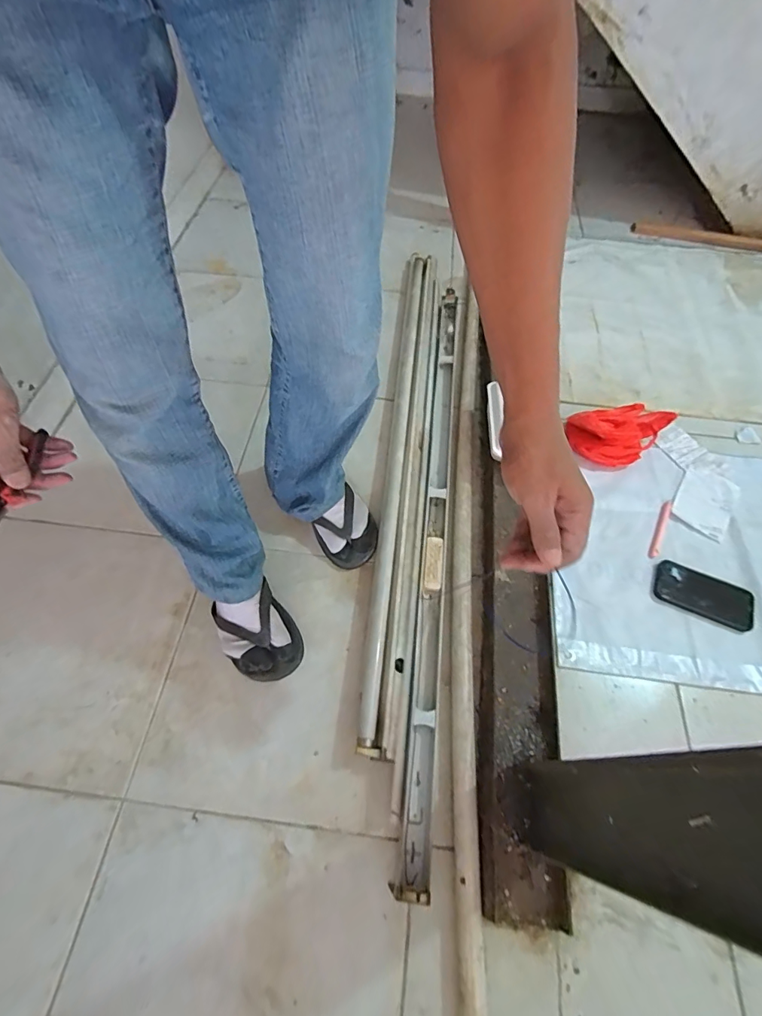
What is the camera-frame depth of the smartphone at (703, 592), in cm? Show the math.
Opposite edges: (652, 577), (754, 616)
Real span parallel to the image plane ≈ 19.1 cm
Span in pixels = √((754 − 652)² + (616 − 577)²) = 109 px
Focal length ≈ 460 px
Depth = focal length × real span / span in pixels = 460 × 19.1 / 109 = 80.6 cm
